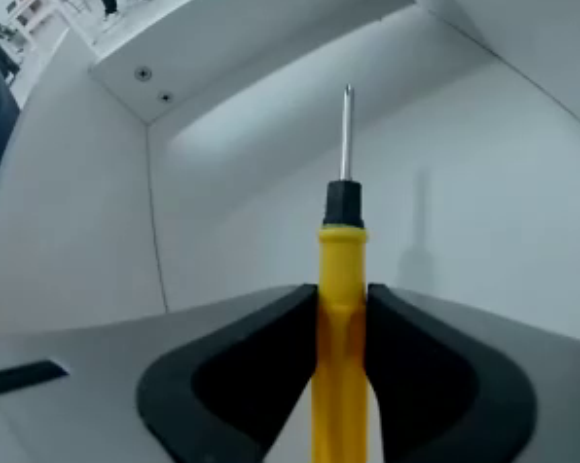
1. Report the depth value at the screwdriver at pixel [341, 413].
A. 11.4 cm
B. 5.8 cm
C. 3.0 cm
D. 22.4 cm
A
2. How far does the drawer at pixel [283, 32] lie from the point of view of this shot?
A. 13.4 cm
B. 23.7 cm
B
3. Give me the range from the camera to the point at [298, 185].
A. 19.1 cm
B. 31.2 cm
A
